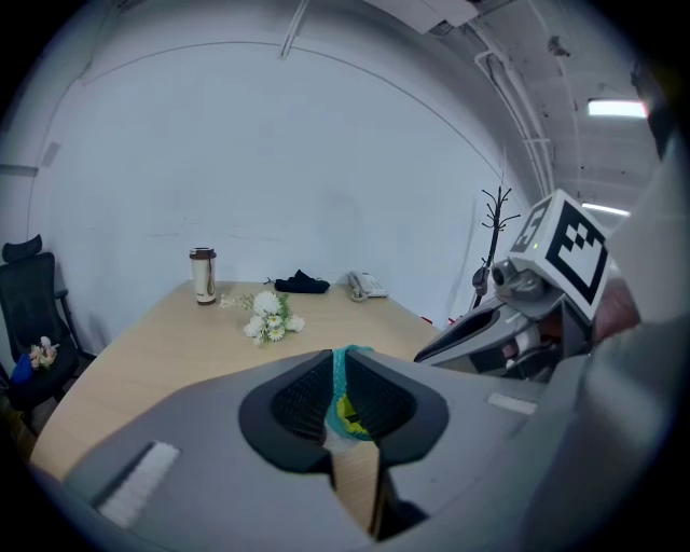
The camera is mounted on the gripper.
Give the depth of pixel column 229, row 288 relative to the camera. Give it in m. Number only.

0.626

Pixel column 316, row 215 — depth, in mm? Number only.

779

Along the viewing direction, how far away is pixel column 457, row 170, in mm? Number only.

1084

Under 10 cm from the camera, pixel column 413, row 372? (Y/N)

Y.

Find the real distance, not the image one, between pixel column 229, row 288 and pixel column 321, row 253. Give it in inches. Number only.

18.7

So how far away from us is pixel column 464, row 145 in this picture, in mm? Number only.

1059

